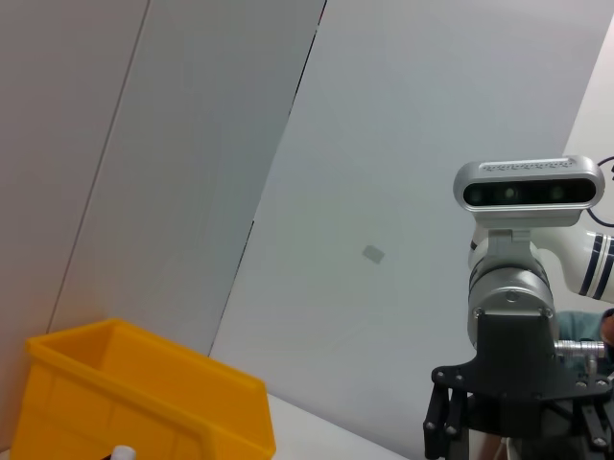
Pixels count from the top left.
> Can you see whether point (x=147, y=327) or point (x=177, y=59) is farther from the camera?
That would be point (x=147, y=327).
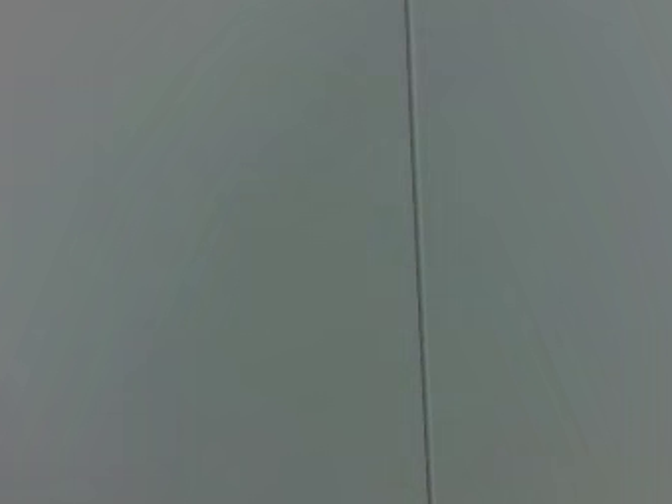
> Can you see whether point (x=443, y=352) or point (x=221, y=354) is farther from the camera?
That would be point (x=443, y=352).
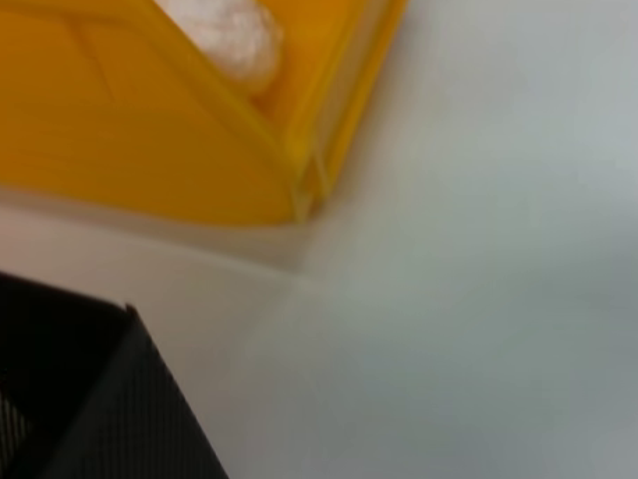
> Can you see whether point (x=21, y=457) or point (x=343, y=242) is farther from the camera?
That would be point (x=343, y=242).
